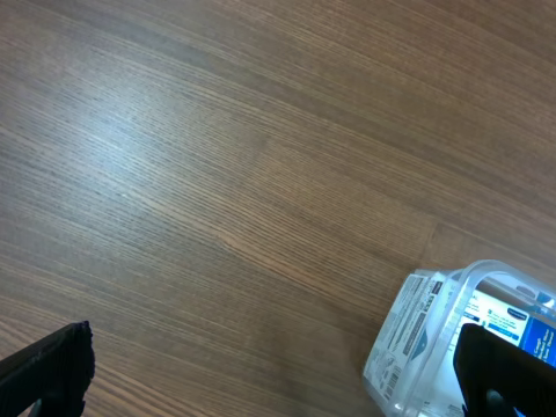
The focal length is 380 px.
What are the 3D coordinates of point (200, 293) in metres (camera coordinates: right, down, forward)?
(-0.061, 0.068, 0.299)

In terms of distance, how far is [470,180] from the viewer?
332mm

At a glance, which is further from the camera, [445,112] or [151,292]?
[445,112]

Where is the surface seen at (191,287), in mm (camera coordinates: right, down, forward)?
(-69, 63, 298)

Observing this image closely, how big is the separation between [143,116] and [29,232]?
0.126 meters

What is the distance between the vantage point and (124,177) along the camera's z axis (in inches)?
11.80

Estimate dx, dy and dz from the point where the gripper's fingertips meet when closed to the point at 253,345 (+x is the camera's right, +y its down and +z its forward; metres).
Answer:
(-0.019, 0.076, 0.205)

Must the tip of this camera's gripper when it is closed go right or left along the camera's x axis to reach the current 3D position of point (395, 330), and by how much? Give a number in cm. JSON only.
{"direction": "right", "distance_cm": 9.0}

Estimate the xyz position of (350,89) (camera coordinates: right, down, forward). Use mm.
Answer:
(63, -103, 327)

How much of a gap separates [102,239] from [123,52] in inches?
6.05

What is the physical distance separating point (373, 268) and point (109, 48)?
0.934 ft

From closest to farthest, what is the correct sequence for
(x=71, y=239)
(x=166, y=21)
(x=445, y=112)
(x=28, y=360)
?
(x=28, y=360), (x=71, y=239), (x=166, y=21), (x=445, y=112)

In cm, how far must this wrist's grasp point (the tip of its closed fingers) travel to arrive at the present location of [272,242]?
21.3

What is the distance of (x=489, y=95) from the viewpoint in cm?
34.1

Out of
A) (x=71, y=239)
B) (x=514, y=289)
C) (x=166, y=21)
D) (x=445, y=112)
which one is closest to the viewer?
(x=514, y=289)

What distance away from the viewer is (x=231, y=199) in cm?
30.7

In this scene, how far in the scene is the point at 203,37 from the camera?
316 mm

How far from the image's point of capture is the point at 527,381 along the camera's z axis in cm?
6.9

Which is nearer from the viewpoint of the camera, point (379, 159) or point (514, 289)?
point (514, 289)

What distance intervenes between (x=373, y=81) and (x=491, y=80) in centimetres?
11.3

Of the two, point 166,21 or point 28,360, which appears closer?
point 28,360

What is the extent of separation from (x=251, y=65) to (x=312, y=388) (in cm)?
27.2

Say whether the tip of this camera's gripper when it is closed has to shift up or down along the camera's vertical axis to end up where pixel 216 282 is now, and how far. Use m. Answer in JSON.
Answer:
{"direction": "down", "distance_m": 0.025}

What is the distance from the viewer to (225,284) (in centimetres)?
30.1

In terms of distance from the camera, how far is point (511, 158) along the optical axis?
0.338 meters

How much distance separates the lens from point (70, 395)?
0.085 m

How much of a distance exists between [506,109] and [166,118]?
0.303 m
